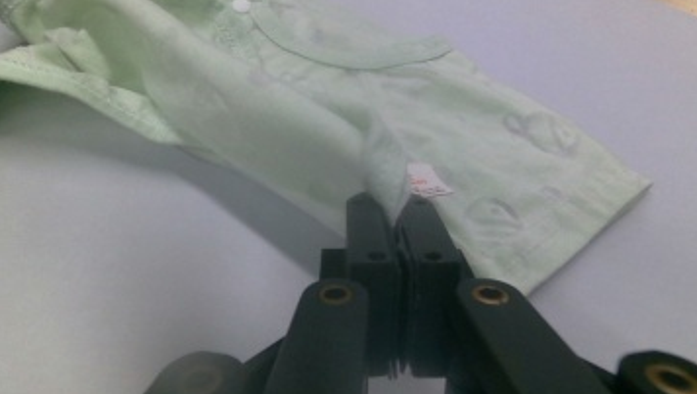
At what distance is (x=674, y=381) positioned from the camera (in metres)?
0.05

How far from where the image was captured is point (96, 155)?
15.9 centimetres

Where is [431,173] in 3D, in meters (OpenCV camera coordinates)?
(0.032, -0.009, 0.164)

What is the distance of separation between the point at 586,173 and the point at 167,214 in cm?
16.1

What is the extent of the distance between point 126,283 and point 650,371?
0.446 ft

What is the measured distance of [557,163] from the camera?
0.17 meters

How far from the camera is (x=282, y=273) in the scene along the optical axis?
0.14 m

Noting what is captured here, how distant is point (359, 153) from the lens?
11.7 centimetres

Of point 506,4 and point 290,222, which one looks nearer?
point 290,222

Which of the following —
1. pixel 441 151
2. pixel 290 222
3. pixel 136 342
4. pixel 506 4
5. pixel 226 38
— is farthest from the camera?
pixel 506 4

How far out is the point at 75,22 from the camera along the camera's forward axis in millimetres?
177

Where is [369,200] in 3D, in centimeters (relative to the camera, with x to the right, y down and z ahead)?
(0.5, 0.1, 10.6)

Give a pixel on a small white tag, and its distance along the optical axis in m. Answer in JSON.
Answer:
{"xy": [429, 181], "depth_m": 0.160}

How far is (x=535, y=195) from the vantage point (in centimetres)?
16.3

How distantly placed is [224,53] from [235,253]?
72 mm

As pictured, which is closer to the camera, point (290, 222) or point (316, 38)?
point (290, 222)

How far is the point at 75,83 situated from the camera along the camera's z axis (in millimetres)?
161

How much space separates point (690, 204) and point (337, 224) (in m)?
0.14
